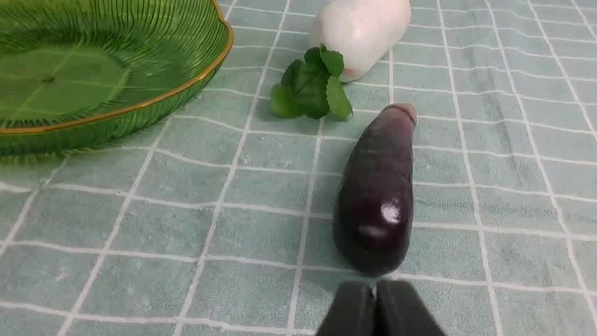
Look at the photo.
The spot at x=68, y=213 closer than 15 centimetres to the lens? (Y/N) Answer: N
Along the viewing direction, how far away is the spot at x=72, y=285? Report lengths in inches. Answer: 12.0
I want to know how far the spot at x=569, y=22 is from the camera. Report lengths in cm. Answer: 58.4
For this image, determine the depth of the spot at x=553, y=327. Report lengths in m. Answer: 0.288
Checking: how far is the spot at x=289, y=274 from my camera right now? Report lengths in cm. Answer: 31.1
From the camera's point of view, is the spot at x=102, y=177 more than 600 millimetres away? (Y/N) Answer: N
